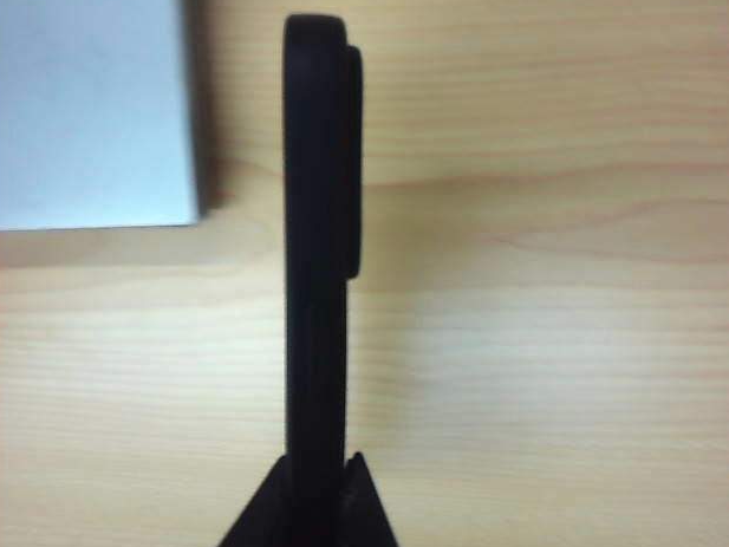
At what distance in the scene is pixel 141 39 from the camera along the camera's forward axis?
0.171 m

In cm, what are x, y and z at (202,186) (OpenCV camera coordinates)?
(-5.6, -3.0, 18.7)

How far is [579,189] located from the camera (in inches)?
7.06

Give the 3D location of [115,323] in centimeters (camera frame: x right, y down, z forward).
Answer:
(-9.9, 2.0, 21.6)

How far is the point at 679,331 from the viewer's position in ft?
0.605

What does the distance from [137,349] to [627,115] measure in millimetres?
198

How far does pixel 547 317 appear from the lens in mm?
190

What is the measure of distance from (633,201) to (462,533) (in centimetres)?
14.2

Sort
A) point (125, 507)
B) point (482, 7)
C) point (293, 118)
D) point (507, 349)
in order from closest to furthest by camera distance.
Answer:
point (293, 118), point (482, 7), point (507, 349), point (125, 507)

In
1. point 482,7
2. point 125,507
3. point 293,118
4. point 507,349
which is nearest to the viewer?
point 293,118

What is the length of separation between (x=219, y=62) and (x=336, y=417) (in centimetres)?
15.3

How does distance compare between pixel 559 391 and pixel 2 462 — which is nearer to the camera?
pixel 559 391

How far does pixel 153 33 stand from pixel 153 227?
0.062 m

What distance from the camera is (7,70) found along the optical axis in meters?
0.180

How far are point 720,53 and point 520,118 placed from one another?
62 mm

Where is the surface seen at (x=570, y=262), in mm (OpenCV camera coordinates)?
(71, -4, 185)

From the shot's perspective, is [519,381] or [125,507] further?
[125,507]

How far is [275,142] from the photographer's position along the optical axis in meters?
0.192

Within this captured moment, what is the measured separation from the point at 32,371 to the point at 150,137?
11.9 centimetres

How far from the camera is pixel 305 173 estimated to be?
0.067 metres

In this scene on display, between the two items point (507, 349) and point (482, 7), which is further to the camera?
point (507, 349)

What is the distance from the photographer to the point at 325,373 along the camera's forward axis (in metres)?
0.075

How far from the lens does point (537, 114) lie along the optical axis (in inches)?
6.94
